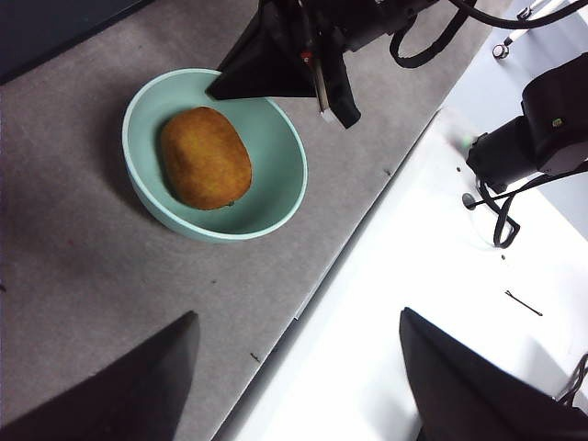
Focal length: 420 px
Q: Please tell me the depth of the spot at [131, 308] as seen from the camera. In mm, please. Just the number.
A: 263
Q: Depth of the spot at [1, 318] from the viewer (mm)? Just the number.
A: 230
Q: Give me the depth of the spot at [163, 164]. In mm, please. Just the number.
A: 294
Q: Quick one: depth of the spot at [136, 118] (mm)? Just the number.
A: 259
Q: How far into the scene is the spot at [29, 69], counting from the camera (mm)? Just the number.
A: 279
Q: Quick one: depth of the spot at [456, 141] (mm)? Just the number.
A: 475
